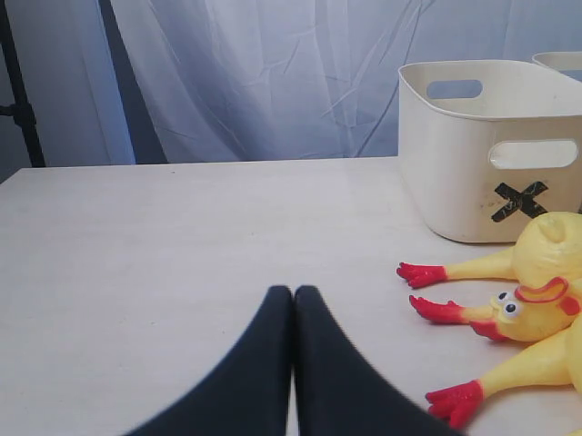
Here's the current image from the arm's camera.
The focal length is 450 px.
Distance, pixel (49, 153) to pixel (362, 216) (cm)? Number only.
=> 82.3
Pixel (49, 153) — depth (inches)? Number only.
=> 41.0
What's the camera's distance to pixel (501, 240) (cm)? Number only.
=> 46.9
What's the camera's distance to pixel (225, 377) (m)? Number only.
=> 0.074
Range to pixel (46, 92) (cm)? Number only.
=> 96.9
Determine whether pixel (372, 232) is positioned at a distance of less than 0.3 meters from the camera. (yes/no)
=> No
